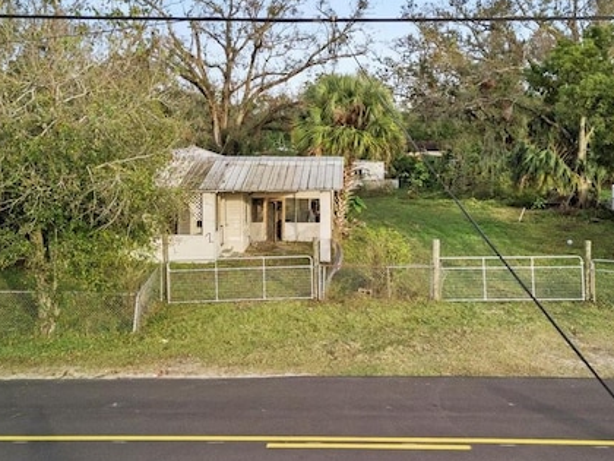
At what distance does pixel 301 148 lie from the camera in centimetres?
2170

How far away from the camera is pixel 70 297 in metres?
12.0

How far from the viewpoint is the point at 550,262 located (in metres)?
17.0

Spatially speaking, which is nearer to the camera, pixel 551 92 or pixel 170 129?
pixel 170 129

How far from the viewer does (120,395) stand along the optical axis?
8802 mm

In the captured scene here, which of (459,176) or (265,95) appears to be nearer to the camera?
(265,95)

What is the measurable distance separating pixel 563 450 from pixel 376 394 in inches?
105

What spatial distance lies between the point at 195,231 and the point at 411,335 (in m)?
9.31

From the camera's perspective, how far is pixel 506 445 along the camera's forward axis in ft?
22.3

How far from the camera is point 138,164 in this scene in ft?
36.9

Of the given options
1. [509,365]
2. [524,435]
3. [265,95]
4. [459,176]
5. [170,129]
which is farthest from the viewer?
[459,176]

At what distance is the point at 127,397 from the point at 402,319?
5.62 metres

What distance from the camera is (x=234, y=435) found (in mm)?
7299

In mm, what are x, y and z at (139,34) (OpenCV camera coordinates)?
(-4539, -5327, 15933)

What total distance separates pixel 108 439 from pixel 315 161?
13.5 meters

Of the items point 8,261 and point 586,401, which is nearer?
point 586,401

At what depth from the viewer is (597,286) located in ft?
46.5

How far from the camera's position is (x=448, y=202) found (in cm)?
3229

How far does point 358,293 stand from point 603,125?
865 cm

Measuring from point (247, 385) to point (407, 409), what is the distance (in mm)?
2494

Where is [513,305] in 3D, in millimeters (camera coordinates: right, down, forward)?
(4572, 1641, 12938)

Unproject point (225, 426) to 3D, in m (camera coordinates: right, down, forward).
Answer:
(-1.01, 2.44, 7.57)

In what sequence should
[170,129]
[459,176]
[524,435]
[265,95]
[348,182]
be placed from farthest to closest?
[459,176]
[265,95]
[348,182]
[170,129]
[524,435]
